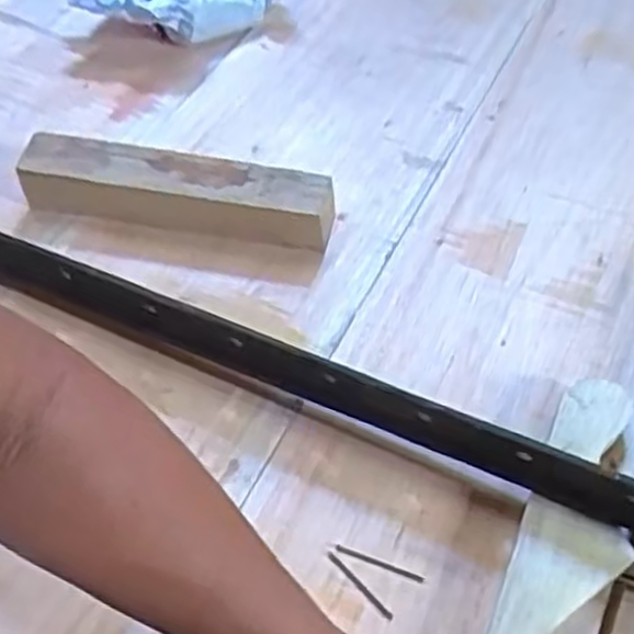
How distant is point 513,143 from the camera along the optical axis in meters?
0.796

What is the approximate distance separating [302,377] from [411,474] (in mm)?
108

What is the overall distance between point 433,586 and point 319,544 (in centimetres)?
8.4

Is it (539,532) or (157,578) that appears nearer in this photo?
(157,578)

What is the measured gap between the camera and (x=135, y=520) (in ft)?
1.191

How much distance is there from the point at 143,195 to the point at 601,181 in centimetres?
41.7

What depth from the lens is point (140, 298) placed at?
630mm

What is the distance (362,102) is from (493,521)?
0.468 m

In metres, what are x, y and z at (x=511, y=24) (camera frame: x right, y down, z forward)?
(0.216, -0.317, 0.922)

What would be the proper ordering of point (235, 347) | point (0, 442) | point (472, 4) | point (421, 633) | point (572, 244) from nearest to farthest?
point (0, 442)
point (421, 633)
point (235, 347)
point (572, 244)
point (472, 4)

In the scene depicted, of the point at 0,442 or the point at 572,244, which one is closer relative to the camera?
the point at 0,442

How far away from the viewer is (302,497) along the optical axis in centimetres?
57.1

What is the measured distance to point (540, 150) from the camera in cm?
78.7

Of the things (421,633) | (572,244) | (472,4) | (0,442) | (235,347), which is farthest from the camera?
(472,4)

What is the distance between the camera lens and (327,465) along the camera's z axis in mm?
588

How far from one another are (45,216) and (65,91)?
165 millimetres

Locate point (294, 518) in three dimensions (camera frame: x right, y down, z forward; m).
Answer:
(-0.016, 0.143, 0.560)

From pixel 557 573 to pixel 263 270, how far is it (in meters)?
0.373

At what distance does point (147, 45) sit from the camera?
2.974ft

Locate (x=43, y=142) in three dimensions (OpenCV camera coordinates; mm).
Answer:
(-232, -145, 732)

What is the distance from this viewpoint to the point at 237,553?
1.263 ft

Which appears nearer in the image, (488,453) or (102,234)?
(488,453)

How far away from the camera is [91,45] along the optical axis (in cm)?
90.3
